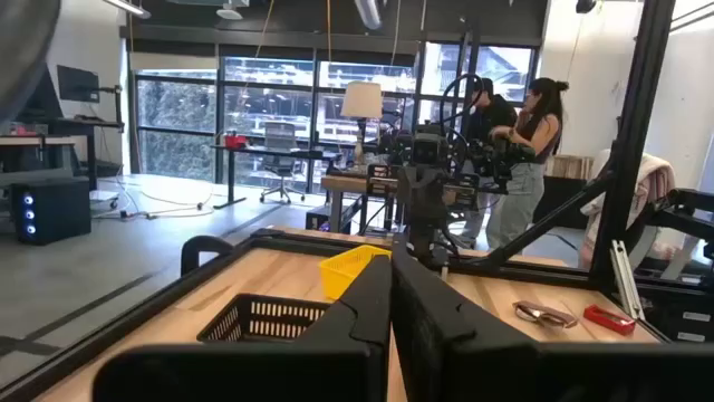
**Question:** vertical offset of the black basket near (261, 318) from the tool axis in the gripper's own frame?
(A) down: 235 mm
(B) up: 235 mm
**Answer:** A

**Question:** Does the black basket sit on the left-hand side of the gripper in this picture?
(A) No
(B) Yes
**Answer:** B

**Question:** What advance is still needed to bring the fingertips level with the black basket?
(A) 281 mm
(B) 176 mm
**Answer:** A

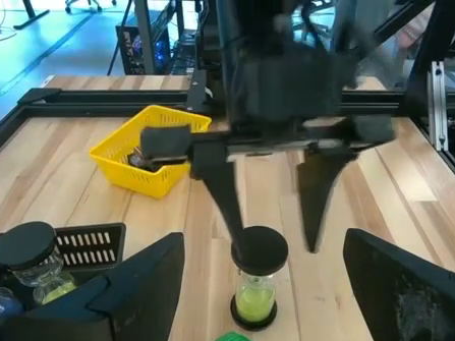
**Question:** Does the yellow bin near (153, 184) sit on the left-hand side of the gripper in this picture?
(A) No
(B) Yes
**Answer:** B

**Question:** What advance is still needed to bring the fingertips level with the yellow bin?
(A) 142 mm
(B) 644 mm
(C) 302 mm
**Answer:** C

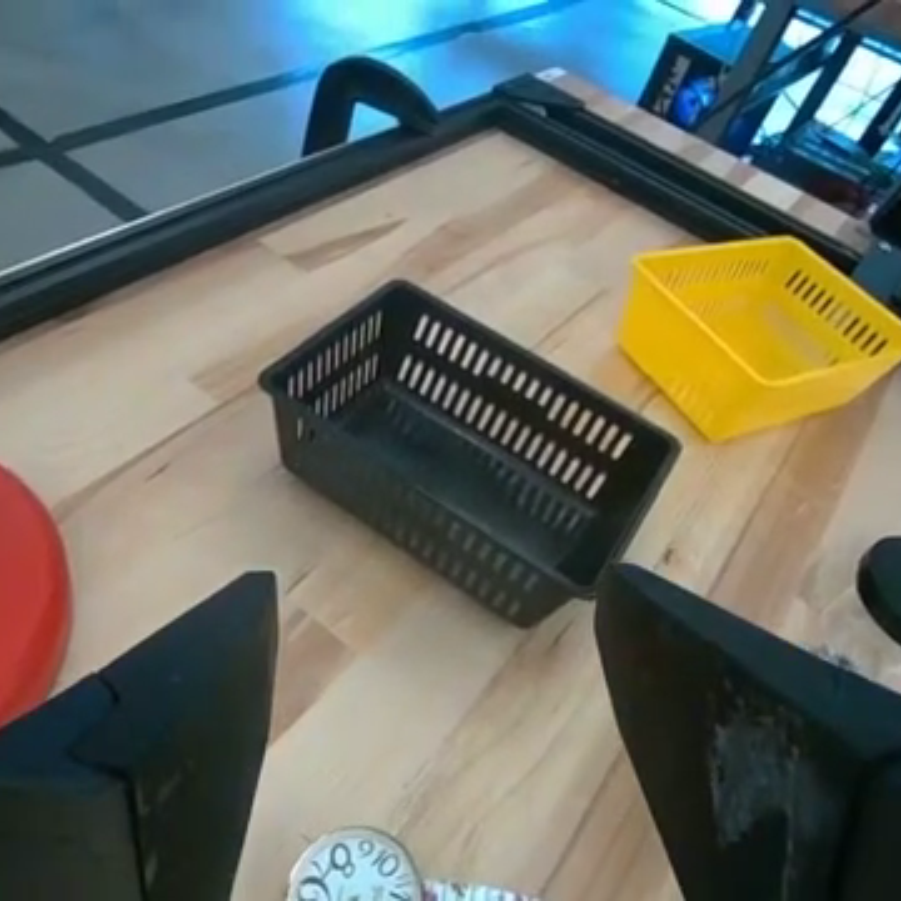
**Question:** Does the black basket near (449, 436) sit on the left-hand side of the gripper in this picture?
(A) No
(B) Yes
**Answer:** A

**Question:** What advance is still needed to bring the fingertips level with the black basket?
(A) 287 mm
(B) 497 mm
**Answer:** A

